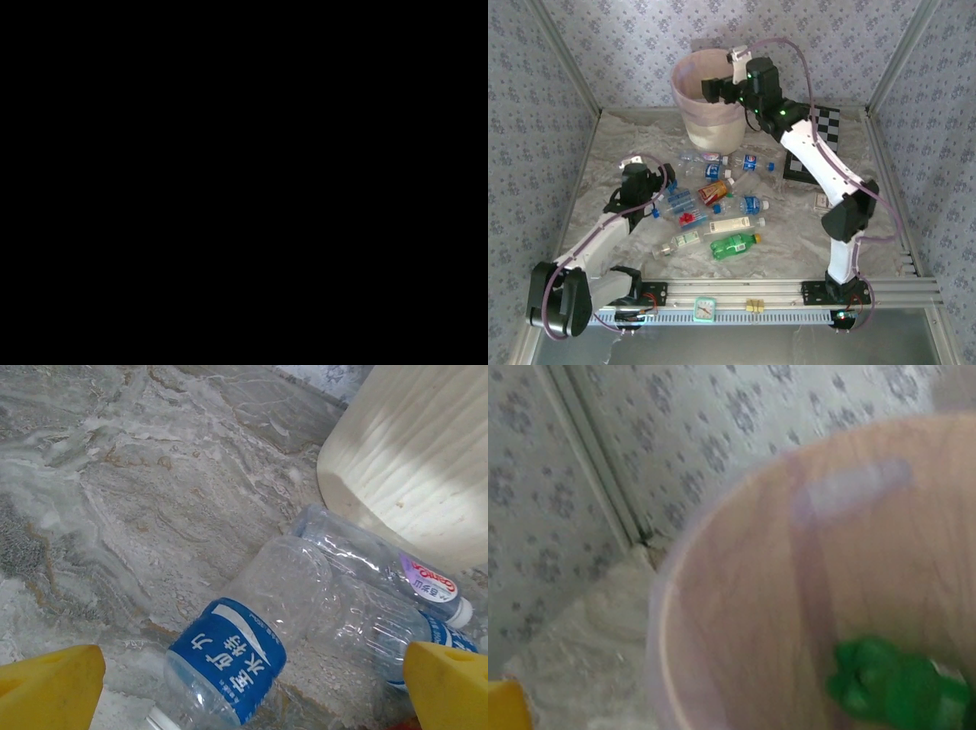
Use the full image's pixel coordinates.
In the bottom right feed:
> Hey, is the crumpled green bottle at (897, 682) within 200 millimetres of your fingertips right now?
No
